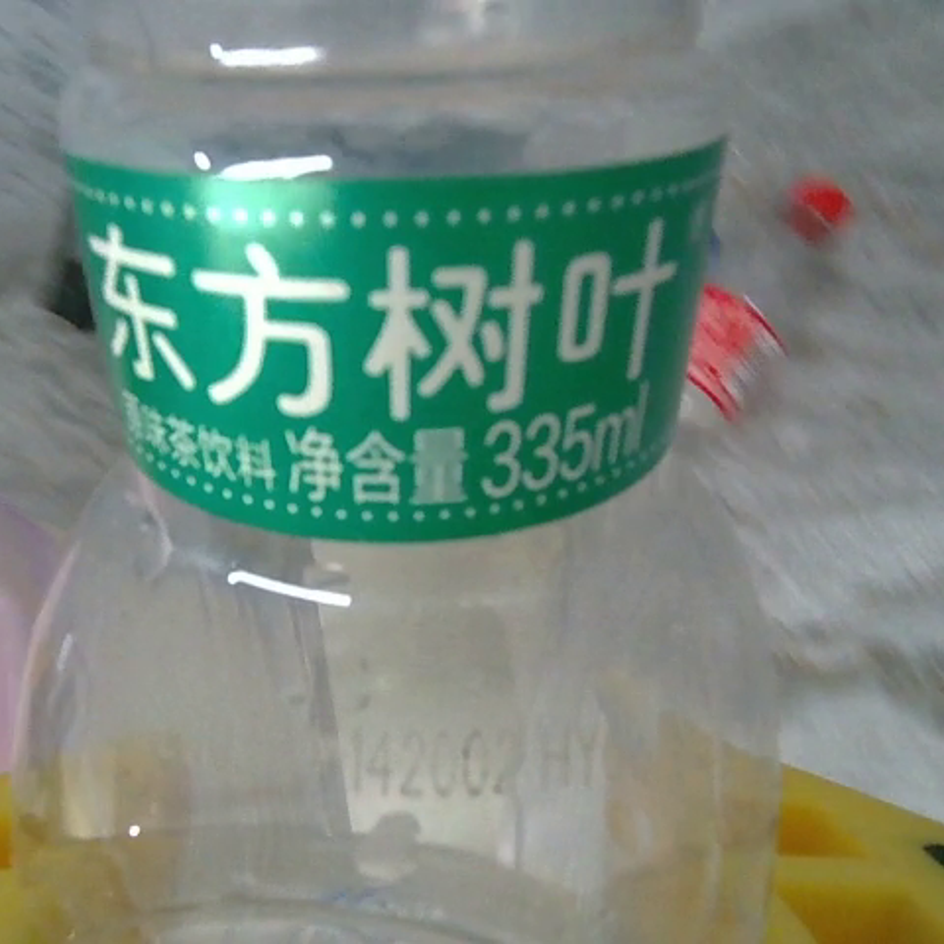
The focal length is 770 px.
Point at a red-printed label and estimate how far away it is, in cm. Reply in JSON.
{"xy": [734, 343], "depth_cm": 36.0}
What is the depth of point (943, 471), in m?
0.358
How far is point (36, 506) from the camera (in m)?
0.598
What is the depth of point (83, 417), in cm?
60.8
